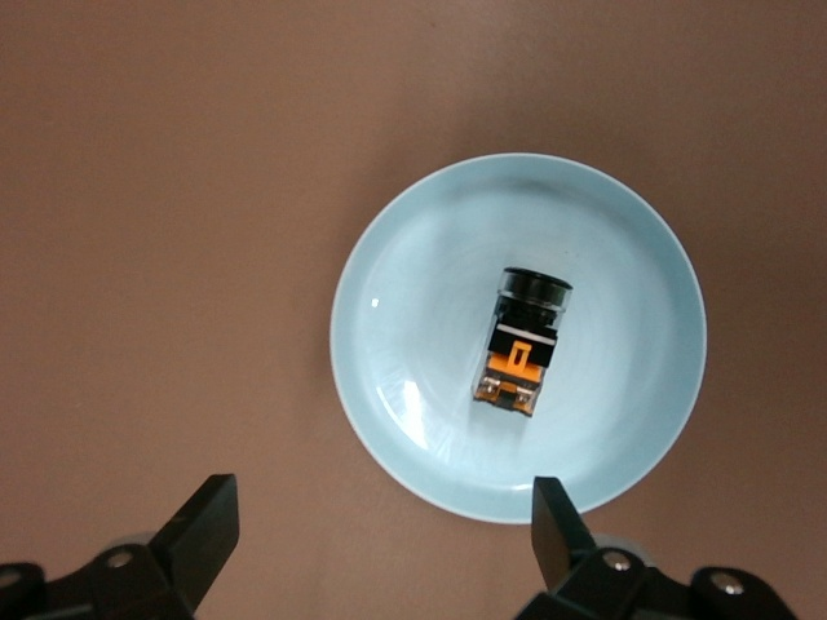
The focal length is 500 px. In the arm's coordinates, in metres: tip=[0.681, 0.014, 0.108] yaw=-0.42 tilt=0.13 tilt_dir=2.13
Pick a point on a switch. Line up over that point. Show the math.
Switch: at (523, 346)
Going straight down, the gripper lands at: (419, 428)
Error right in the image ≈ 0.052 m
Error up in the image ≈ 0.045 m
Image right, in the arm's axes = (cos(yaw), sin(yaw)) = (cos(-0.42), sin(-0.42)) = (0.913, -0.408)
Image up, in the arm's axes = (-sin(yaw), cos(yaw)) = (0.408, 0.913)
Move = error right · image right + error up · image up = 0.052 · (0.913, -0.408) + 0.045 · (0.408, 0.913) = (0.066, 0.020) m
New position = tip + move = (0.681, 0.014) + (0.066, 0.020) = (0.747, 0.034) m
Length of the move = √(0.066² + 0.020²) = 0.069 m
Already lined up (within 0.02 m)? 0.069 ≥ 0.02, so no
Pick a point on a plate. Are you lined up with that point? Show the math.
Plate: at (388, 322)
Going straight down, the gripper lands at: (419, 428)
Error right in the image ≈ -0.015 m
Error up in the image ≈ 0.057 m
Image right, in the arm's axes = (cos(yaw), sin(yaw)) = (cos(-0.42), sin(-0.42)) = (0.913, -0.408)
Image up, in the arm's axes = (-sin(yaw), cos(yaw)) = (0.408, 0.913)
Move = error right · image right + error up · image up = -0.015 · (0.913, -0.408) + 0.057 · (0.408, 0.913) = (0.010, 0.058) m
New position = tip + move = (0.681, 0.014) + (0.010, 0.058) = (0.691, 0.072) m
Length of the move = √(0.010² + 0.058²) = 0.059 m
Lined up (within 0.02 m)? 0.059 ≥ 0.02, so no
